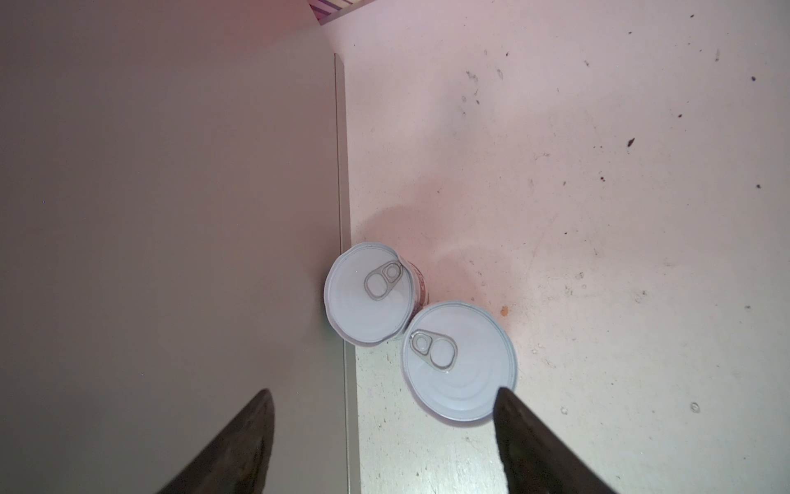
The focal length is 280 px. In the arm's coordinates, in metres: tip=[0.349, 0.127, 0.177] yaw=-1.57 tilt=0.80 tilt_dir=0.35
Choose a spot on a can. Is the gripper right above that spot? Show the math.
Can: pixel (374, 287)
Going straight down, the gripper lands at: (428, 365)
Gap right in the image ≈ -0.038 m
Gap up in the image ≈ 0.052 m
Image right, in the arm's axes = (cos(yaw), sin(yaw)) = (cos(-1.57), sin(-1.57)) = (0.001, -1.000)
Image up, in the arm's axes = (-sin(yaw), cos(yaw)) = (1.000, 0.001)
Move = gap right · image right + gap up · image up = -0.038 · (0.001, -1.000) + 0.052 · (1.000, 0.001) = (0.052, 0.038) m
Goal = tip + move = (0.349, 0.127) + (0.052, 0.038) = (0.401, 0.165) m
Length of the move = √(0.052² + 0.038²) = 0.064 m
Lined up (within 0.02 m)? 0.064 ≥ 0.02, so no
